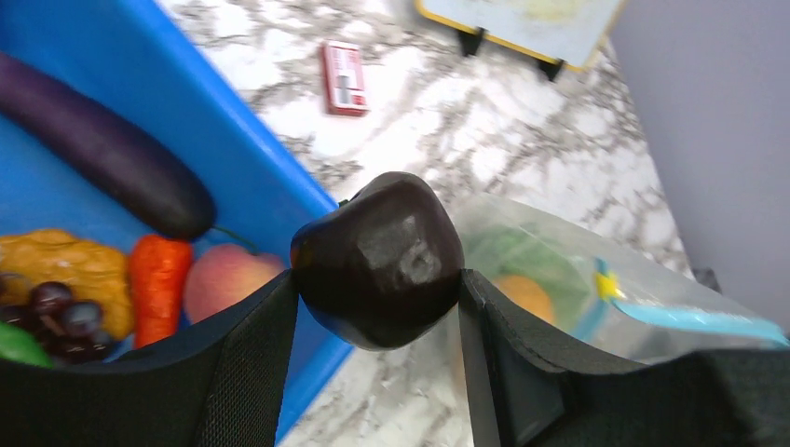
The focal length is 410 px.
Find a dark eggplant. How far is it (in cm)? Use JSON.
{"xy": [116, 155], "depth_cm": 25.4}
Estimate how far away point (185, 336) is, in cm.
8.6
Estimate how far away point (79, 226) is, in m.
0.272
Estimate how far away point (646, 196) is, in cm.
67.6
